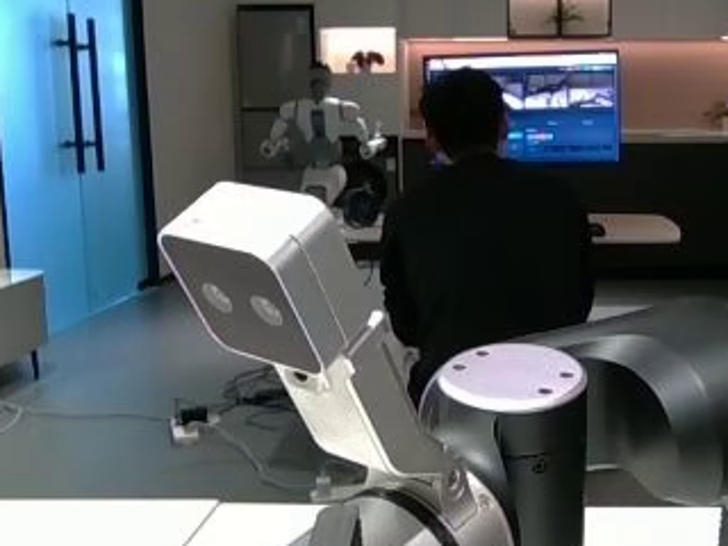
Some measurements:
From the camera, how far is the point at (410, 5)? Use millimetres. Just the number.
6401
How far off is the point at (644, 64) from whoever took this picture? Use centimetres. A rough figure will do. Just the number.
578
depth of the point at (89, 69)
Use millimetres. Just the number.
4837
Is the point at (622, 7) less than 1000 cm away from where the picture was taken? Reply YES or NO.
YES
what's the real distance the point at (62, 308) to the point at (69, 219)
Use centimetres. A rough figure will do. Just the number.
44
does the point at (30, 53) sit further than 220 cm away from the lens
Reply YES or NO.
YES
